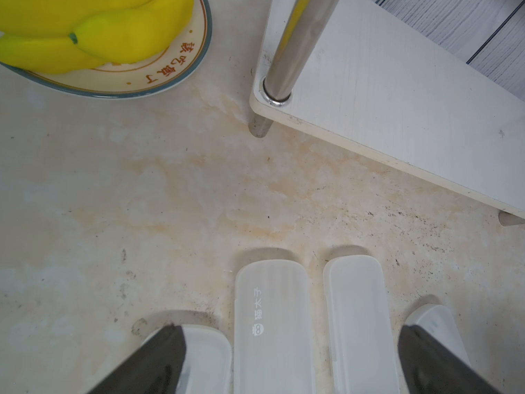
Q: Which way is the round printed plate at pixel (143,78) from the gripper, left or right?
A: Pretty sure it's left.
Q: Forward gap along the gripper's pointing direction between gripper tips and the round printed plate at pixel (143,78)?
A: About 183 mm, forward only.
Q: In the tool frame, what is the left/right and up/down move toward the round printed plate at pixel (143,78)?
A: It's 133 mm left and 85 mm up in the gripper's frame.
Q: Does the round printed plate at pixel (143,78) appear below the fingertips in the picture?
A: No.
